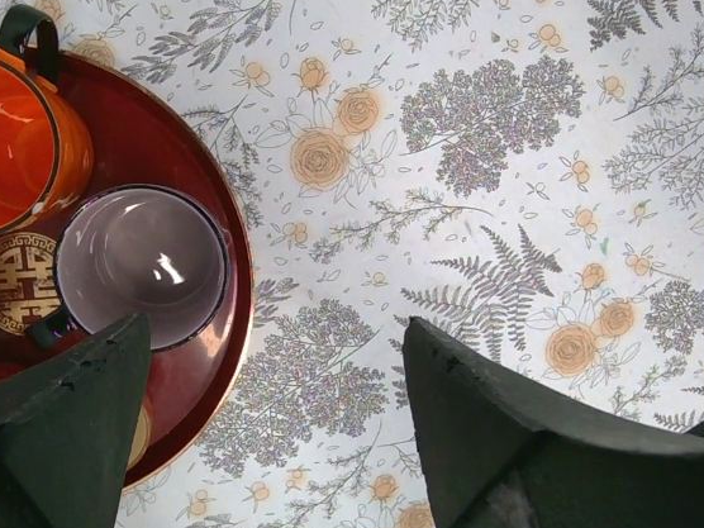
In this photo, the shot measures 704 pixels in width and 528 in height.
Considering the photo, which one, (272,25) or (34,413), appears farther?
(272,25)

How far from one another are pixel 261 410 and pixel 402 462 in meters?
0.12

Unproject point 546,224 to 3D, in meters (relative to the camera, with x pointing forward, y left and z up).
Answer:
(0.412, -0.138, 0.028)

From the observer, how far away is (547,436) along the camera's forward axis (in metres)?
0.07

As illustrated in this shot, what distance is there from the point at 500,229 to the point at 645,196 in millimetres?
111

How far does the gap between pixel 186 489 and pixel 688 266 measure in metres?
0.41

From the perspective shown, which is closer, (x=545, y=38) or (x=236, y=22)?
(x=236, y=22)

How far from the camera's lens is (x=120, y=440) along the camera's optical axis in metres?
0.12

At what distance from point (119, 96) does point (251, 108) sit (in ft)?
0.28

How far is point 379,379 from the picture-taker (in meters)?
0.40

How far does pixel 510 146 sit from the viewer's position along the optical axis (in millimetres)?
397

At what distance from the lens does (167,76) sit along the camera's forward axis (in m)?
0.34

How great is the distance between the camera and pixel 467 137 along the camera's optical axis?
38.9 centimetres

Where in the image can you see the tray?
[238,279]

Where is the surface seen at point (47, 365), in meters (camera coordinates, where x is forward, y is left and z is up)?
(0.099, 0.059, -0.020)

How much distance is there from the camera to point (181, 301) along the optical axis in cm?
34.5

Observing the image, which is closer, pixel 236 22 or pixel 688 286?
pixel 236 22

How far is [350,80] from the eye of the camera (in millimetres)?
366
